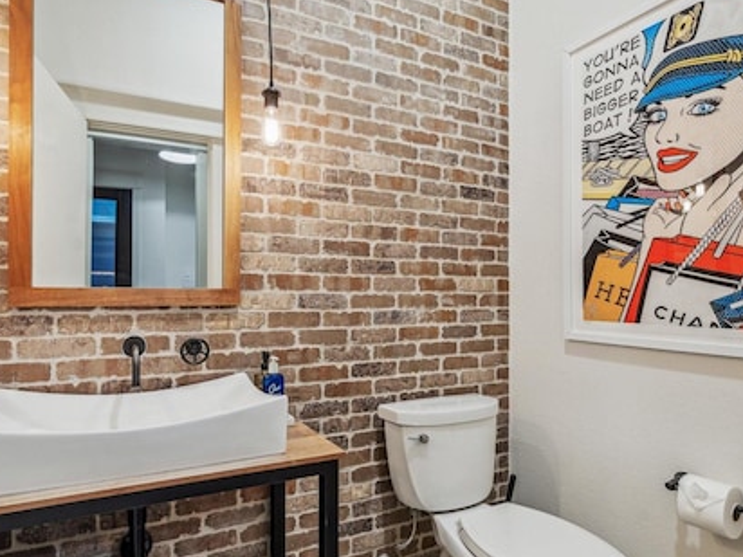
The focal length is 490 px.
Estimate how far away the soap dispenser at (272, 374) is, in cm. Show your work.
Edges: (273, 354), (273, 395)
Physical span ≈ 13.6 cm
Apparent span = 395 - 354 = 41 px
Depth = focal length * physical span / apparent span = 490 * 13.6 / 41 = 162.5 cm
